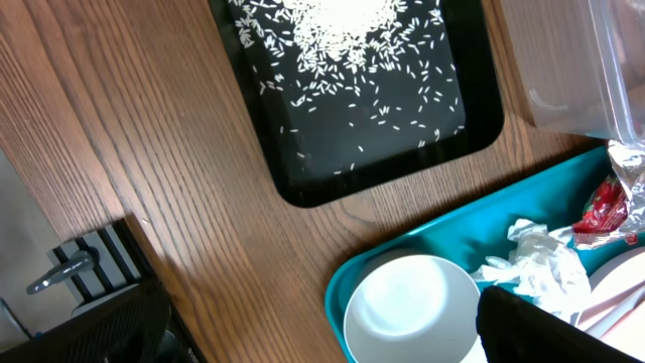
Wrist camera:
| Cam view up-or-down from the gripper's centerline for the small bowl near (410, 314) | down |
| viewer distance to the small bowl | 314 mm |
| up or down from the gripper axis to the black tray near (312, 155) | down |
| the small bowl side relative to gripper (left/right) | right |
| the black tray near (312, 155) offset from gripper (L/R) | left 9 mm |
